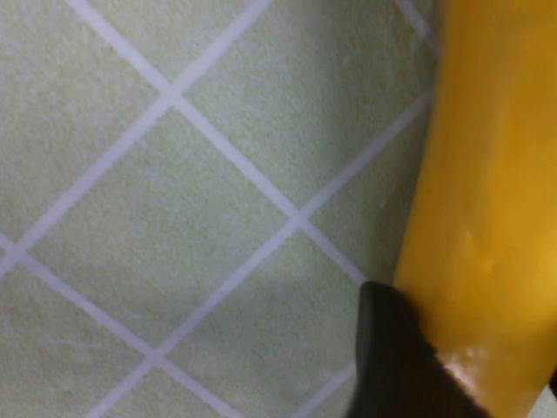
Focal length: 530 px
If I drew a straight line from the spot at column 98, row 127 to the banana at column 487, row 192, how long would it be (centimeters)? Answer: Around 8.1 centimeters
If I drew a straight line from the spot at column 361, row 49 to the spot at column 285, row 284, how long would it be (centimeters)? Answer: Around 5.8 centimeters
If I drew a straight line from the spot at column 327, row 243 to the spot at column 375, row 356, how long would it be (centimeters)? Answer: Around 5.1 centimeters
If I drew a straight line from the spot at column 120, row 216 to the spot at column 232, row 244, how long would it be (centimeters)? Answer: Around 2.7 centimeters
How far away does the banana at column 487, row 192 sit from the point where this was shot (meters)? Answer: Around 0.091 meters
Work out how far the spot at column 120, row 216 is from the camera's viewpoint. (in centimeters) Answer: Around 12.2 centimeters
